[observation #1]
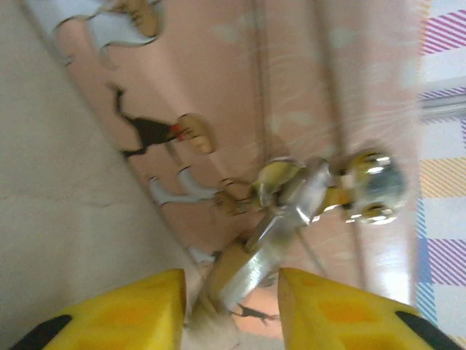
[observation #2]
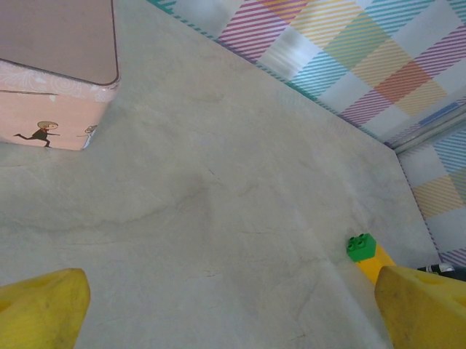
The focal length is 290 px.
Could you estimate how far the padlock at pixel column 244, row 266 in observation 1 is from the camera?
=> Maybe 95 mm.
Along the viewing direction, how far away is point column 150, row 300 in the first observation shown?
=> Looks like 69 mm.
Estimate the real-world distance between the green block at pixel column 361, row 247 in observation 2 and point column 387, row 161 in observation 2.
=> My estimate is 388 mm.
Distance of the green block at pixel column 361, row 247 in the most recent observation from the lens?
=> The depth is 401 mm.
